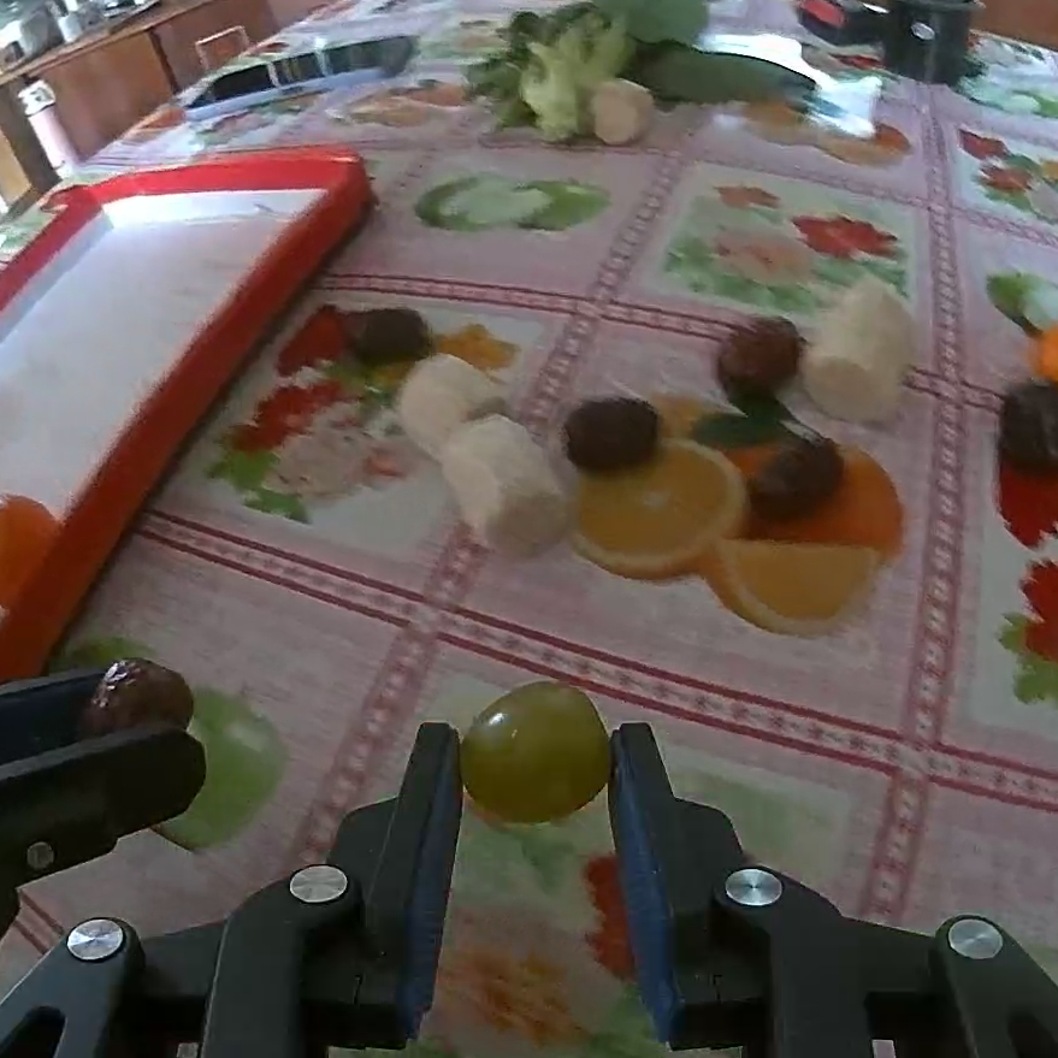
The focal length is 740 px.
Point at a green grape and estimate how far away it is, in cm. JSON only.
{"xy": [535, 752], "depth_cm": 11.1}
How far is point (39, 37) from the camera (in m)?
1.109
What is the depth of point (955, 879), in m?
0.128
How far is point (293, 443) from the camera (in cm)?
22.4
